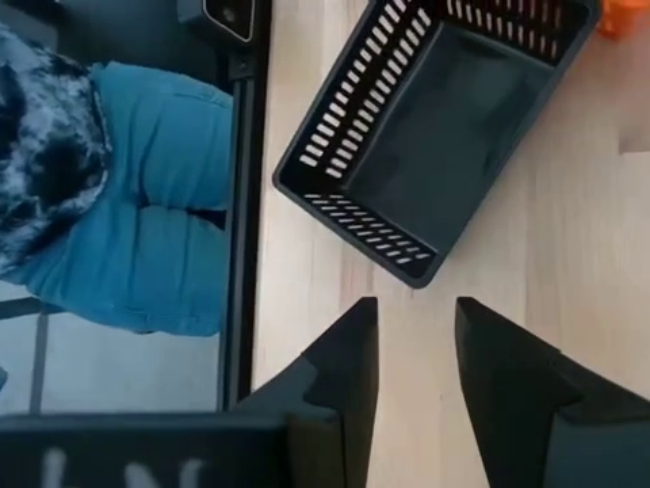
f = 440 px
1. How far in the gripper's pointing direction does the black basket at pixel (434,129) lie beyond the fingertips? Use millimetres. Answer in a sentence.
Along the gripper's pointing direction, the black basket at pixel (434,129) lies ahead of the fingertips by 188 millimetres.
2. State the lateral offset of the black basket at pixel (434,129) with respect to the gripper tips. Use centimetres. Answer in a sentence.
In the left-right direction, the black basket at pixel (434,129) is displaced from the claw by 2.0 centimetres right.
